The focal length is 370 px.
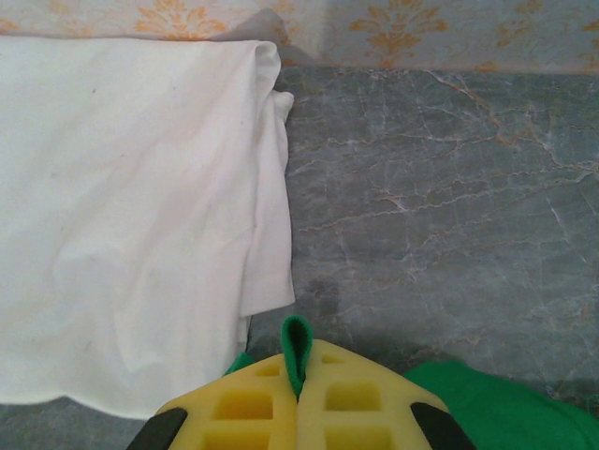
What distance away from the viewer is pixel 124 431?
0.225 meters

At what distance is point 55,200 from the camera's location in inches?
9.40

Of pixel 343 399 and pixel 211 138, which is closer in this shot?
pixel 343 399

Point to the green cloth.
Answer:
(297, 337)

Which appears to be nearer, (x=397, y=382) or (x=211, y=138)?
(x=397, y=382)

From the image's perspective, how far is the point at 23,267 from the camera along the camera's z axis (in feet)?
0.761

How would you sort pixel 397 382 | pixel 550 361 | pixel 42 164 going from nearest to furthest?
1. pixel 397 382
2. pixel 550 361
3. pixel 42 164

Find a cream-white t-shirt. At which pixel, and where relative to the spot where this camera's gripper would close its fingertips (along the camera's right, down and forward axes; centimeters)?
[131,206], offset (-10.4, -4.7, 13.8)

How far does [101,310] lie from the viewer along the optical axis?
0.223m

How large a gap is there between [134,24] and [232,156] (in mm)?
114

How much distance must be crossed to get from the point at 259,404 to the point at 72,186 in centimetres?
22.5

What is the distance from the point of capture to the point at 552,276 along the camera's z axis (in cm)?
22.9

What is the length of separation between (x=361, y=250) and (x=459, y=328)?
7.6cm

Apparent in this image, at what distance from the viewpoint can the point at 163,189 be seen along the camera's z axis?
0.752 ft

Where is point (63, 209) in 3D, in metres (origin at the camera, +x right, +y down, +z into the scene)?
(-0.150, -0.011, 0.237)

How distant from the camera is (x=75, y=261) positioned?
23.0 centimetres

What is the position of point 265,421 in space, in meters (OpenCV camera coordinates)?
(-0.005, 0.032, 0.060)

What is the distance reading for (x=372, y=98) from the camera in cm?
25.9

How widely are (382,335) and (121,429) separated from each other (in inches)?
6.78
